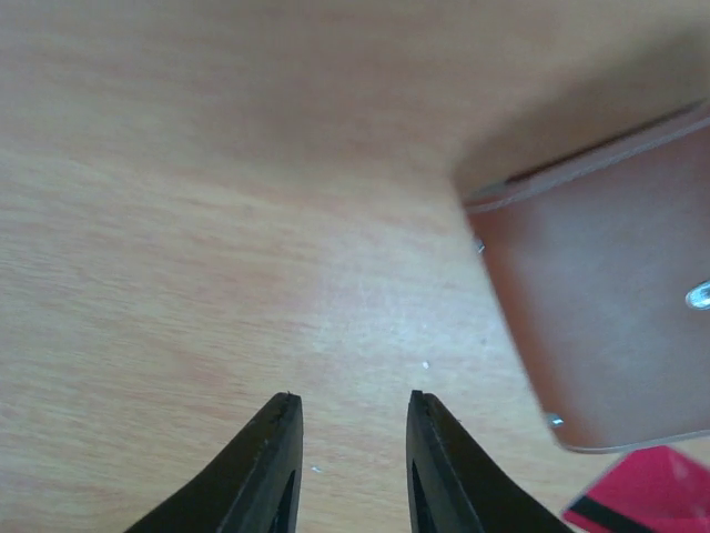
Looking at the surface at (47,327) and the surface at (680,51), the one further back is the surface at (47,327).
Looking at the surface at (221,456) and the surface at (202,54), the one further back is the surface at (202,54).
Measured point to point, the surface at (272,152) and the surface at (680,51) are 122 mm apart.
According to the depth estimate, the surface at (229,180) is 146 mm from the camera.
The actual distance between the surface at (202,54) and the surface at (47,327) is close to 127 mm.
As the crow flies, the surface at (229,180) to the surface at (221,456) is 100 mm.
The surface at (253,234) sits 152 mm from the camera.
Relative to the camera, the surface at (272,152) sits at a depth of 141 mm.
